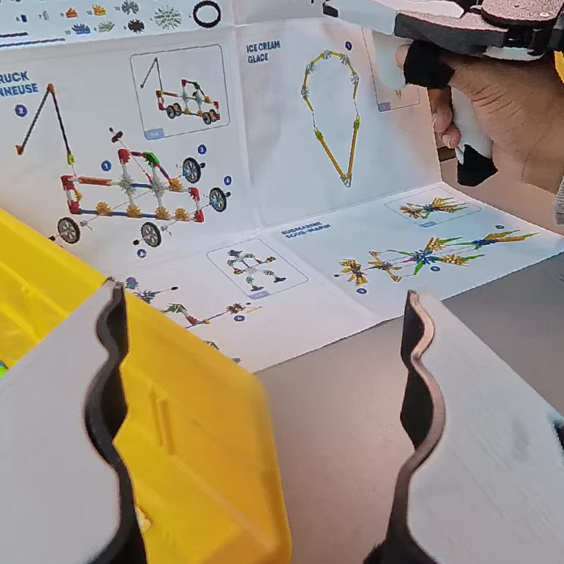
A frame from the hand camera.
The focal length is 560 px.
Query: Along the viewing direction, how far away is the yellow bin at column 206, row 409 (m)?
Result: 0.159 meters
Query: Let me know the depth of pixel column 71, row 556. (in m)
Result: 0.065 meters
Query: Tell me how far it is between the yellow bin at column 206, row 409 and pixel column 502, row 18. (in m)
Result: 0.326 meters
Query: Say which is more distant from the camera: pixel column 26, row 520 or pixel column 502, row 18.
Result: pixel column 502, row 18
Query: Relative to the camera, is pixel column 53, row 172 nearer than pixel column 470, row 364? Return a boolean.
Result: false
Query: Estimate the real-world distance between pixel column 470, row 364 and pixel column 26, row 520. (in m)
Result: 0.079 meters
